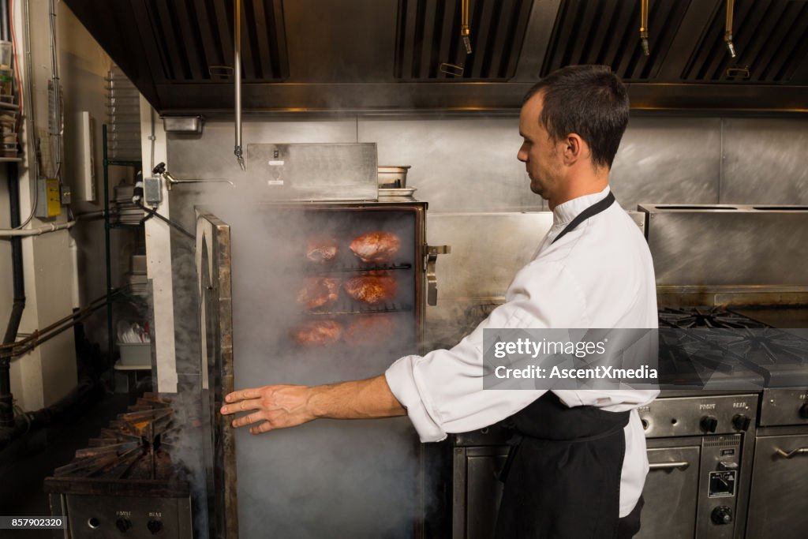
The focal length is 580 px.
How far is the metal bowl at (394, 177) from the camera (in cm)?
262.1
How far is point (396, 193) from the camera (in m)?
2.410
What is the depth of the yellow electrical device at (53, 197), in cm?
389.1
